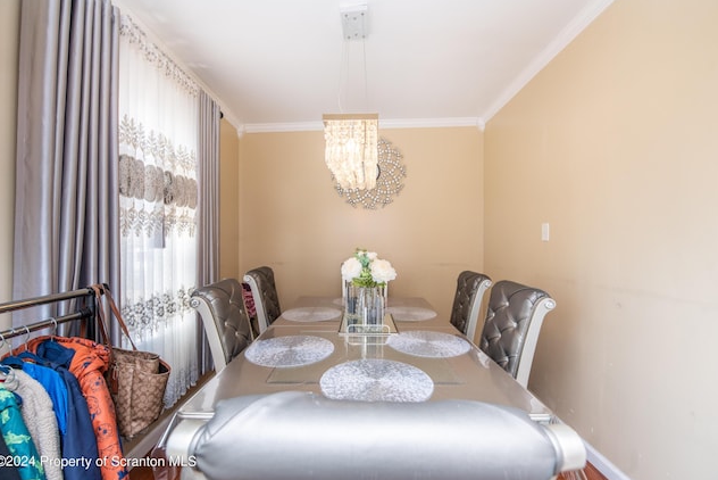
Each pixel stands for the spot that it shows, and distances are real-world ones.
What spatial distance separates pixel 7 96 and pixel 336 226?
2.43 m

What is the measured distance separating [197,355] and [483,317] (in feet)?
8.84

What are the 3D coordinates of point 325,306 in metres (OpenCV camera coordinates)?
(-0.24, 0.48, 2.15)

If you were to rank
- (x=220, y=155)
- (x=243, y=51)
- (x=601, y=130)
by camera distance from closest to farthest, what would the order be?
(x=601, y=130) → (x=243, y=51) → (x=220, y=155)

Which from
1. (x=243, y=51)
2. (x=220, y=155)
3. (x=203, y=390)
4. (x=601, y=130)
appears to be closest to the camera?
(x=203, y=390)

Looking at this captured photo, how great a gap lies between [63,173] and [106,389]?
3.01 feet

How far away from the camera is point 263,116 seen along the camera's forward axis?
3099 mm

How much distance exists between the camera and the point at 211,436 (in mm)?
423

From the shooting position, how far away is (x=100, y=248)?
139 cm

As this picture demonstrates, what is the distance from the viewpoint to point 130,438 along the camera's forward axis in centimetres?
108

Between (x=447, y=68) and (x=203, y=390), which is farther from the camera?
(x=447, y=68)

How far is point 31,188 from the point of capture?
1.15 meters

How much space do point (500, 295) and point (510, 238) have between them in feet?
4.12

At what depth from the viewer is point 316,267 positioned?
329cm

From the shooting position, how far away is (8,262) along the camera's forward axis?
1.15m

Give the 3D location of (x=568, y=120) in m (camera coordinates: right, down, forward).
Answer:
(1.30, -0.74, 1.87)

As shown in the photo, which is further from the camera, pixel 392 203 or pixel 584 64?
pixel 392 203

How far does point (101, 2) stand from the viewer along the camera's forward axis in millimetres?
1448

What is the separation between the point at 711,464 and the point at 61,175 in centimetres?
277

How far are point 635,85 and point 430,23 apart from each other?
1088 mm

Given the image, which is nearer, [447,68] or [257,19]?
[257,19]

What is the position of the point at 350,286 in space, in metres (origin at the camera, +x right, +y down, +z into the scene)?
(-0.05, 0.27, 1.75)

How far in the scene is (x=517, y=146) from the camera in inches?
98.8
